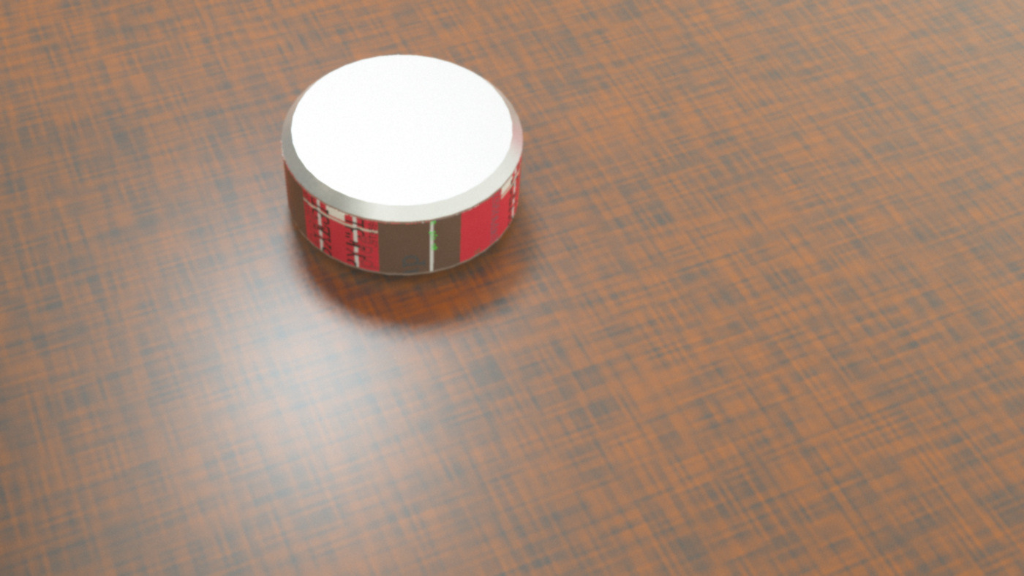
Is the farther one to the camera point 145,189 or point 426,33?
point 426,33

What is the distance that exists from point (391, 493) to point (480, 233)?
102 millimetres

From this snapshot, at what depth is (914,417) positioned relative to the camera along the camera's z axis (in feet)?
1.507

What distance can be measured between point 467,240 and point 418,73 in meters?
0.070

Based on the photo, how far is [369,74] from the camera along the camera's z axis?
505 mm

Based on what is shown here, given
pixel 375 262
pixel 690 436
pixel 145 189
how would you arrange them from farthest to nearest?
pixel 145 189, pixel 375 262, pixel 690 436

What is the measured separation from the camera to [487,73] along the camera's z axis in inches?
22.15

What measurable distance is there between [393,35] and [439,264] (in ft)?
0.444

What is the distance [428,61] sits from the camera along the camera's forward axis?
0.512 meters

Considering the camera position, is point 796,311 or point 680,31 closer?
point 796,311

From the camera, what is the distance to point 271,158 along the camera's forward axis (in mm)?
525

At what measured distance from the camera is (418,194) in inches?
18.38

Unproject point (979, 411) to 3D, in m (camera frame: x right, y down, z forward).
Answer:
(0.155, 0.041, 0.462)

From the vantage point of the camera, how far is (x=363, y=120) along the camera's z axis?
0.489 m

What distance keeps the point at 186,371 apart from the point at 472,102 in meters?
0.138

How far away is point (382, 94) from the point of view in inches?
19.64

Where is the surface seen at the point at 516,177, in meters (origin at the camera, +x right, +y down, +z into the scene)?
(0.002, -0.039, 0.490)
